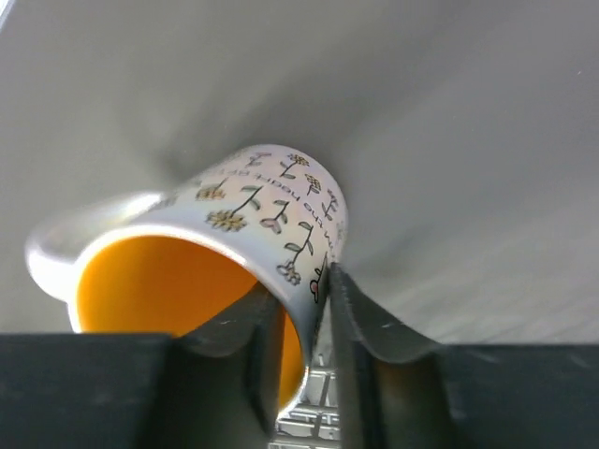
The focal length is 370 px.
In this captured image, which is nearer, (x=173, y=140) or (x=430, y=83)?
(x=430, y=83)

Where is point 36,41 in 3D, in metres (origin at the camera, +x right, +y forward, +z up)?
(-0.161, 0.217, 0.110)

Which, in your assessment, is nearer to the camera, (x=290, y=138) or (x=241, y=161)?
(x=241, y=161)

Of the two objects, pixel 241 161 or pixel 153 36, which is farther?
pixel 153 36

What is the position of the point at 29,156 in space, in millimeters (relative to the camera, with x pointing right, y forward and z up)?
(-193, 254, 48)

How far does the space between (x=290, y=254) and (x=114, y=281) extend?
0.224ft

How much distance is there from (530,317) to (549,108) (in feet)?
0.395

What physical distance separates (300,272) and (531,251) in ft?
0.496

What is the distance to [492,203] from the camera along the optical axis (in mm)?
196

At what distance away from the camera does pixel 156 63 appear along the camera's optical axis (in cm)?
20.6

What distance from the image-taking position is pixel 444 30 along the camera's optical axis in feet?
0.554

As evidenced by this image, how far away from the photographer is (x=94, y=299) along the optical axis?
12.7 centimetres

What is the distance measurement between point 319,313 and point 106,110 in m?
0.191

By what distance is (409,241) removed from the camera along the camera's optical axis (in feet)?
0.708

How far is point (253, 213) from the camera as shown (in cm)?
12.4

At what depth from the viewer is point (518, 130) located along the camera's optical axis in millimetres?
179

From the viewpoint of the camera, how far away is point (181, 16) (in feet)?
0.631

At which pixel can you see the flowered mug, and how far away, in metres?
(271, 201), 0.135 metres
